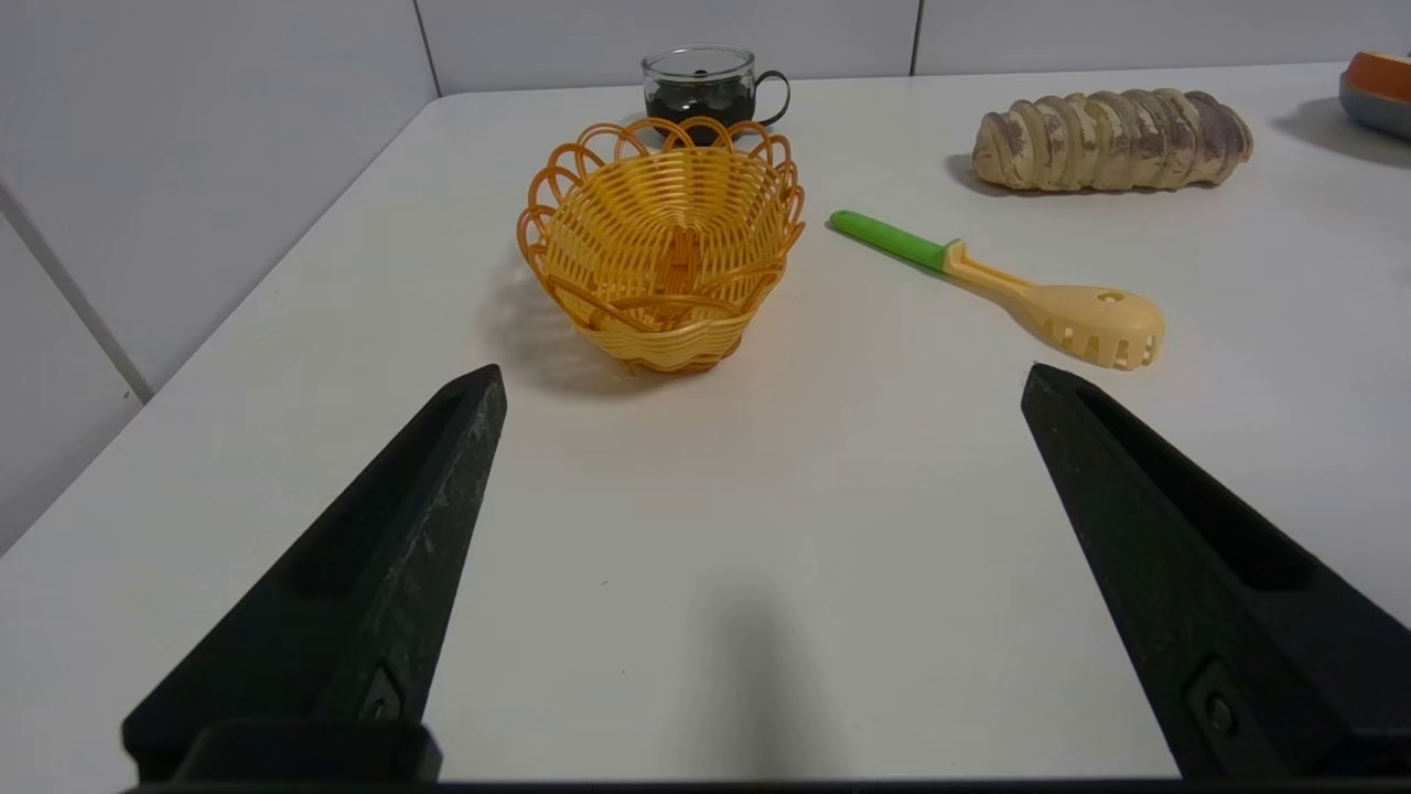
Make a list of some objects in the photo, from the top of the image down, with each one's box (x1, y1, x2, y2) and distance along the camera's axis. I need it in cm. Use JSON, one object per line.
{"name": "glass cup", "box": [642, 44, 791, 146], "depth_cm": 44.9}
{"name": "beige brown bread loaf", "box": [972, 88, 1253, 191], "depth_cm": 38.5}
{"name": "yellow wicker basket", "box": [518, 118, 804, 372], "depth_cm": 35.7}
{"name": "orange gray plastic object", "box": [829, 211, 1165, 371], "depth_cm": 27.9}

